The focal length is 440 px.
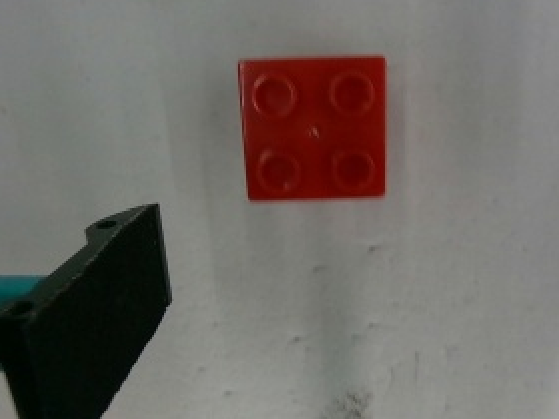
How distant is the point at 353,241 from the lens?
148 mm

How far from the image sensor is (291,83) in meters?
0.116

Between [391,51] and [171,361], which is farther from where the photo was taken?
[171,361]

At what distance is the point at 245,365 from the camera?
16.4 centimetres

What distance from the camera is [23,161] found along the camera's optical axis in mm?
150

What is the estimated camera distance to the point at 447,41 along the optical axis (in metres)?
0.128

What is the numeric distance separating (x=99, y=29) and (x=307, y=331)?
4.73 inches

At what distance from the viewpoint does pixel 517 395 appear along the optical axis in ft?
0.522

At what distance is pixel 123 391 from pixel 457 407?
127 mm

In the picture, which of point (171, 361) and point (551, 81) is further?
point (171, 361)

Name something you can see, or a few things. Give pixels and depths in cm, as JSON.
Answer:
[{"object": "red brick", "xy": [313, 129], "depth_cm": 11.9}]

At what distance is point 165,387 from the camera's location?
0.555ft

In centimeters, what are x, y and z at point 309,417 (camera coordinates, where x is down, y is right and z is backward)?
(8.0, 1.2, -16.8)

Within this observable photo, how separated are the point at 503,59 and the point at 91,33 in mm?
127

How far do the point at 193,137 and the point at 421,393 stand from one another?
4.94 inches

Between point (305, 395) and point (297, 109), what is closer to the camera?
point (297, 109)

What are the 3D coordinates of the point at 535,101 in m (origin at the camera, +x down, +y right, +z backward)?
(-0.035, 0.082, -0.130)

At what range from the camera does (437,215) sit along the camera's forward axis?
14.2 centimetres
